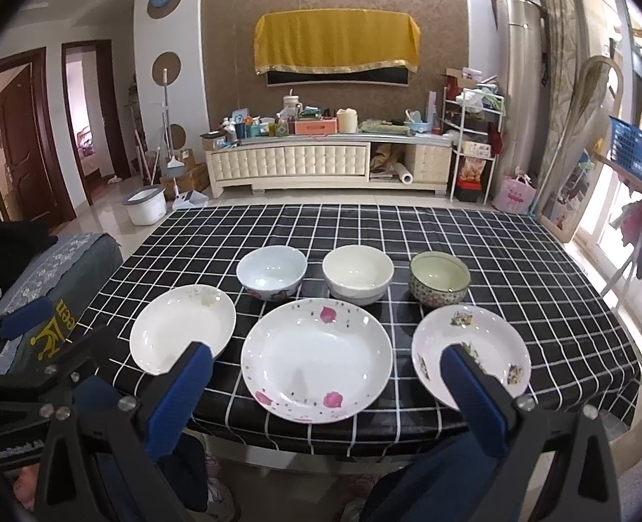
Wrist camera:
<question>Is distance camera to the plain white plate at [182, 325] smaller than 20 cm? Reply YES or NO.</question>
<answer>NO</answer>
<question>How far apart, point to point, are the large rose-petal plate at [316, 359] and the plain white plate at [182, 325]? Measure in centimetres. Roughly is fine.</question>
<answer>Approximately 21 cm</answer>
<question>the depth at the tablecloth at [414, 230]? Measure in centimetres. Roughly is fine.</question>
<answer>Approximately 59 cm</answer>
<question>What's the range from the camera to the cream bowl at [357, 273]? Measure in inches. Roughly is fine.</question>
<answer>Approximately 17 in</answer>
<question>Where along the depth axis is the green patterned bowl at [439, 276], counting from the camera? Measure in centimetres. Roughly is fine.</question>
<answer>Approximately 43 cm</answer>
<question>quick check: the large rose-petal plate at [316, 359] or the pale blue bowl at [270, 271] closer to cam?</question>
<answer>The large rose-petal plate</answer>
